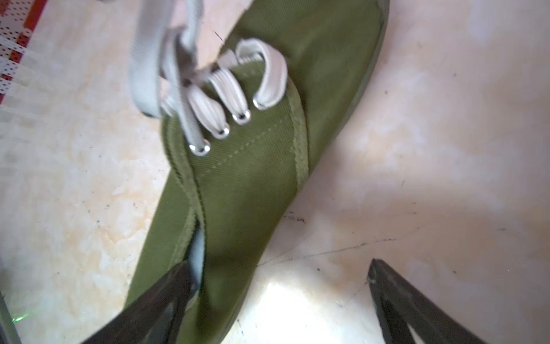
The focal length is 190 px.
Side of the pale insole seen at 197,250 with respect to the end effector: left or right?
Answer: Left.
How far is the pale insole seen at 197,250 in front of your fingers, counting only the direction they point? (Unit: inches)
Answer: Approximately 0.2in.
